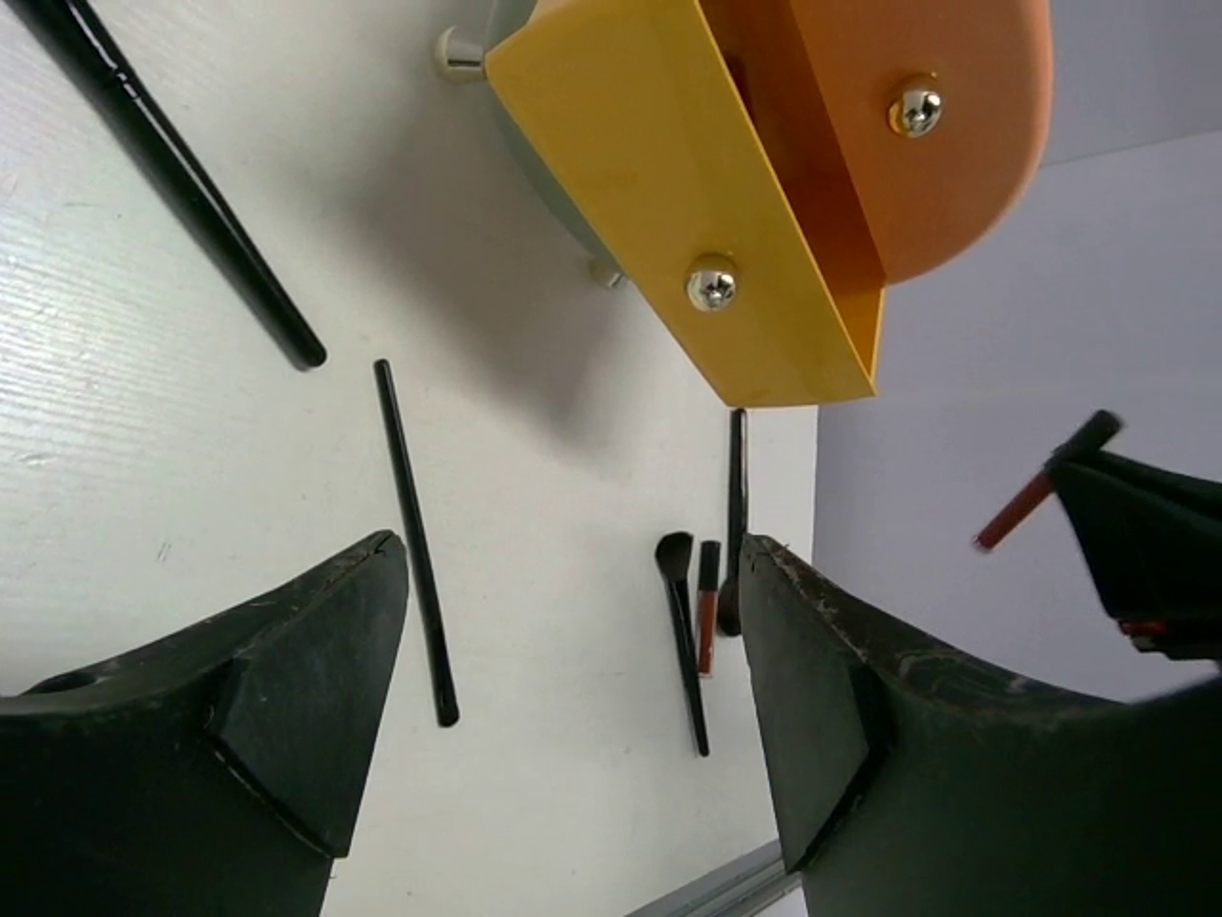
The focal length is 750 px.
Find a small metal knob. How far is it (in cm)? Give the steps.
Pixel: (913, 113)
Endpoints: (893, 100), (936, 121)
Span in the image = √((936 - 893)² + (121 - 100)²) = 48 px
Real span ≈ 1.8 cm
Distance from the camera = focal length · real span / span in the image = 750 · 1.8 / 48 = 28.1 cm
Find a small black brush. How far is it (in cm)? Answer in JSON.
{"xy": [673, 554], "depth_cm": 53.5}
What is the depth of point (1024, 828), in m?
0.055
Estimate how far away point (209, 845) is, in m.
0.076
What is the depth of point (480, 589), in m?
0.385
